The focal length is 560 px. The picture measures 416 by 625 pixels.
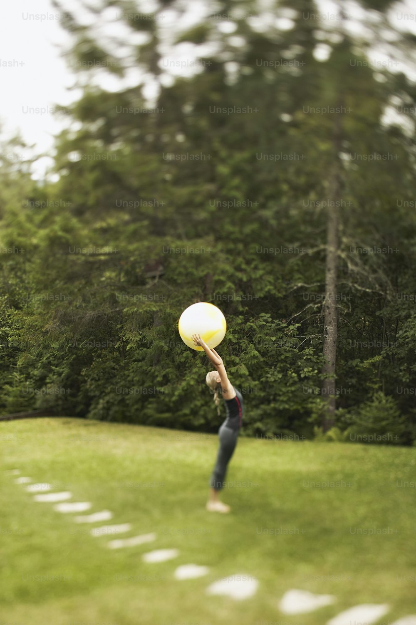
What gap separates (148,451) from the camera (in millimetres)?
8820

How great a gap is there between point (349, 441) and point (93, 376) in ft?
19.7

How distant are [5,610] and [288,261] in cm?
966

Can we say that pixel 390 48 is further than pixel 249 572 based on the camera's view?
Yes

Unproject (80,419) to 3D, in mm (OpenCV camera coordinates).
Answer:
(-2785, 2343, 12172)

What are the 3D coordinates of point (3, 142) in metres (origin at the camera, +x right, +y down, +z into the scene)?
(-5.51, -4.57, 14.95)

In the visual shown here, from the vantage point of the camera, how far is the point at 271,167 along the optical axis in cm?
1209

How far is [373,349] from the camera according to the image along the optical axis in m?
12.5

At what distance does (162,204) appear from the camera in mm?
12516

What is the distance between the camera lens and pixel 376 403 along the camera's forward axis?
10.3 m

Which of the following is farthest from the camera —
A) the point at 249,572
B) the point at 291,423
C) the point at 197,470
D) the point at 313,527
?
the point at 291,423

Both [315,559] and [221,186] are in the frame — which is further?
[221,186]

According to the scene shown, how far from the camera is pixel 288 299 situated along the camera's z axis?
12.9m

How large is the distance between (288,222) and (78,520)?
8.72 meters

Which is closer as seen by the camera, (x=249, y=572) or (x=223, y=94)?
(x=249, y=572)

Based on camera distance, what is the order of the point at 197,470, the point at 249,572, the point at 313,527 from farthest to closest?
the point at 197,470, the point at 313,527, the point at 249,572

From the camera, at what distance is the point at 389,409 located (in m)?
10.3

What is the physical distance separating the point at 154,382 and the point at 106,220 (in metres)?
3.79

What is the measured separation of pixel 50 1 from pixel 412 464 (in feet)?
39.0

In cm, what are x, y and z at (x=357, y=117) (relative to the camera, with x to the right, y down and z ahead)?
(312, -405, 1154)

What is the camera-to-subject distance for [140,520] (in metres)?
5.87

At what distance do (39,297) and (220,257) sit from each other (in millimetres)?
4238

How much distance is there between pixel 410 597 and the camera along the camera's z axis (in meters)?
4.39
